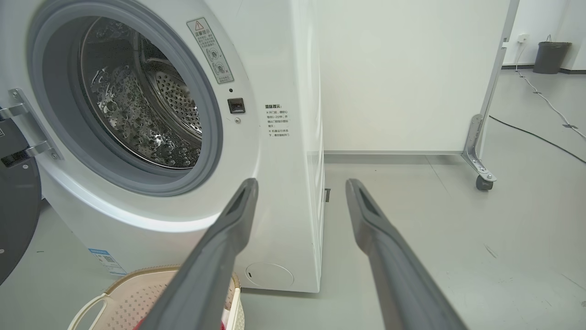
From where the camera is, is the spot at <530, 112> the more distant one compared to the spot at <430, 62>? Return a boolean.
Answer: true
What's the depth to the spot at <70, 118>?
Answer: about 39.5 centimeters
Where along the depth axis is the spot at <463, 21>, counting from the camera?
Answer: about 66.6 centimeters
Would you say the spot at <298, 40> or the spot at <255, 301> is farther from the camera?
Answer: the spot at <255, 301>
